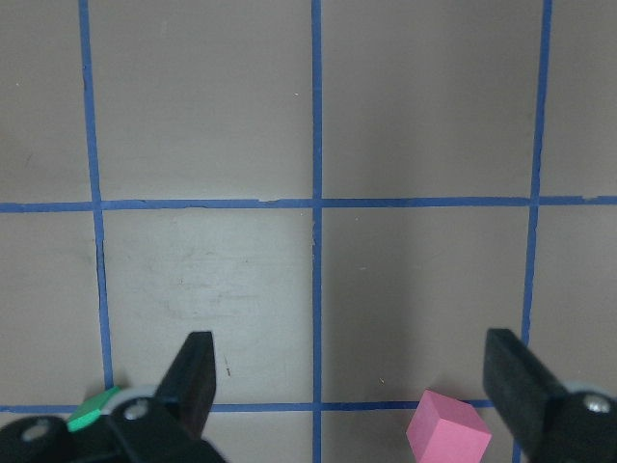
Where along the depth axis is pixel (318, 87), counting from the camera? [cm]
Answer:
47.4
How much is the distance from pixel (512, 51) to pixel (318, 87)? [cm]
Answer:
20.7
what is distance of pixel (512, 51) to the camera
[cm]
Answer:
47.3
